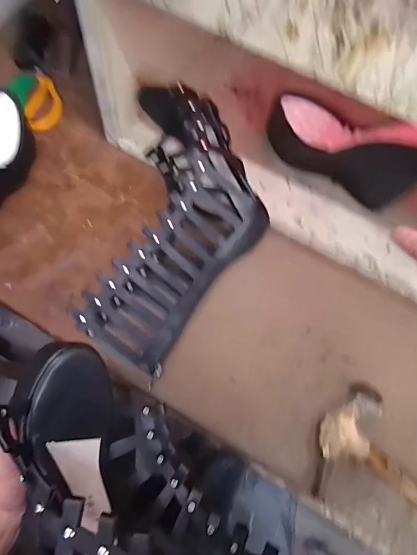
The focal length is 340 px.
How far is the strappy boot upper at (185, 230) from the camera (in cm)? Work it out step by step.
Edge pixels: (214, 104), (138, 370)
True span ≈ 34.7 cm
Span in the image = √((214 − 138)² + (370 − 104)²) = 277 px
Depth = focal length × true span / span in the image = 340 × 34.7 / 277 = 42.6 cm
